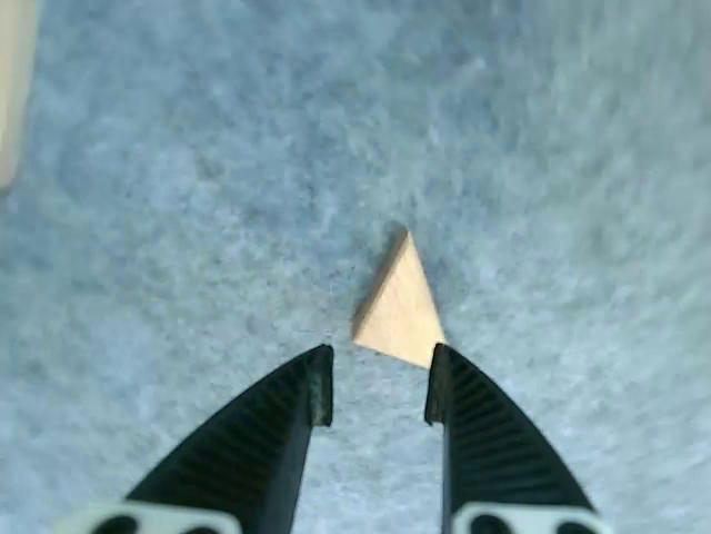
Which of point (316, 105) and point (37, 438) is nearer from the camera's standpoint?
point (316, 105)

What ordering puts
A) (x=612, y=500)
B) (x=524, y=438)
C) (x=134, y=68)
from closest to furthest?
1. (x=524, y=438)
2. (x=134, y=68)
3. (x=612, y=500)

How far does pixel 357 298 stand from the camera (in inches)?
5.63

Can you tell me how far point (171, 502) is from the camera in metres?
0.077

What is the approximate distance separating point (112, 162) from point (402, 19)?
7.8 centimetres

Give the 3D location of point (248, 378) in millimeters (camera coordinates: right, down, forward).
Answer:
(-36, 33, 151)

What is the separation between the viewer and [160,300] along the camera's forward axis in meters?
0.138

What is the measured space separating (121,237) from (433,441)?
0.369ft

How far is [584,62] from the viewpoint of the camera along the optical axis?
0.123 m

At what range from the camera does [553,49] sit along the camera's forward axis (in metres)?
0.121

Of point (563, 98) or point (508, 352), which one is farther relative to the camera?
point (508, 352)

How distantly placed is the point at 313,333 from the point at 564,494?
0.275 feet

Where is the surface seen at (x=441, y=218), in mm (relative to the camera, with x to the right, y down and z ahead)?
(20, -13, 136)

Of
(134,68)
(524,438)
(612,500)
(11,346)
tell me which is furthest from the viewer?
(612,500)

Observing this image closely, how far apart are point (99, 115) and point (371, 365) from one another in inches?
3.87

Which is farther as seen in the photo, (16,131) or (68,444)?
(68,444)

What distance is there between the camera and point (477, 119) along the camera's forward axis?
0.415 feet

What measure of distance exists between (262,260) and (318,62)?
0.053 m

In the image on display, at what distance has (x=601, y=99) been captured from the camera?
12.6 centimetres

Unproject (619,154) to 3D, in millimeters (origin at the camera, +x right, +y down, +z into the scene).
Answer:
(66, -30, 132)

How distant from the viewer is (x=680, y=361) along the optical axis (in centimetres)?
15.9

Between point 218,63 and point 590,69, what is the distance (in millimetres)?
90

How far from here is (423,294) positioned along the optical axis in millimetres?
143
